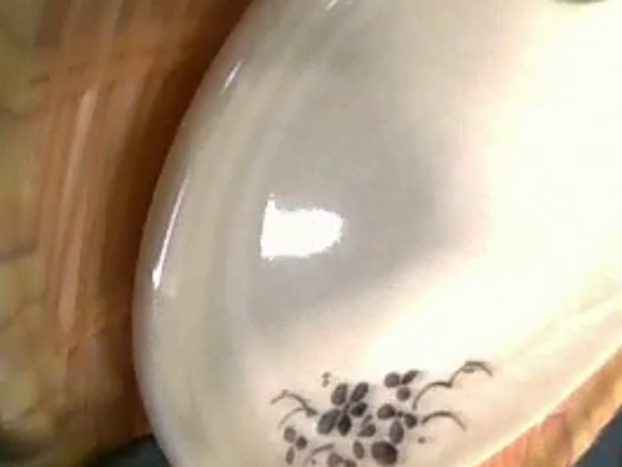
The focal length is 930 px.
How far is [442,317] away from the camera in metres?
0.17

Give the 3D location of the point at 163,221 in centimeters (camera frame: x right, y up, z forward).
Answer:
(-1.8, 0.1, 11.8)

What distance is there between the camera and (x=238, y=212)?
0.414 ft

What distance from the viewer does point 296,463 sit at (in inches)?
6.34

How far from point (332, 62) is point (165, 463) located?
0.227 feet

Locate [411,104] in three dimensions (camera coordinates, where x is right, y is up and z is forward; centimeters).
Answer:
(1.5, 1.9, 13.6)

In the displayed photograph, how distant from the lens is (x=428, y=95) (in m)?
0.14

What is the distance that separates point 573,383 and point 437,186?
7.9 cm

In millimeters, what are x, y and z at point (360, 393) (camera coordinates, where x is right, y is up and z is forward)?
(9, -29, 165)

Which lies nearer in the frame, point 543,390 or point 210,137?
point 210,137

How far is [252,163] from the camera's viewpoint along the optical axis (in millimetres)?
123

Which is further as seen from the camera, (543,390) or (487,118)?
(543,390)

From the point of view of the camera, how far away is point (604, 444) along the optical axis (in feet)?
1.11

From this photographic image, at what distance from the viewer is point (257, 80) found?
4.54 inches

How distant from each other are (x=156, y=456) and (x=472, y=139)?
0.231ft

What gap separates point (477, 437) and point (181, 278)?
0.09 meters

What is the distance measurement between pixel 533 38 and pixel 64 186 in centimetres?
7.6

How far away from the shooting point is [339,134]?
13.0cm

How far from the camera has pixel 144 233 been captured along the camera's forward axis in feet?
0.39

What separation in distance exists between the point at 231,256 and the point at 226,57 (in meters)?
0.03

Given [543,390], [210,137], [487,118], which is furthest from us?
[543,390]

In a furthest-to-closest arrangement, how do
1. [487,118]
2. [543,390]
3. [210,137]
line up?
[543,390] > [487,118] > [210,137]
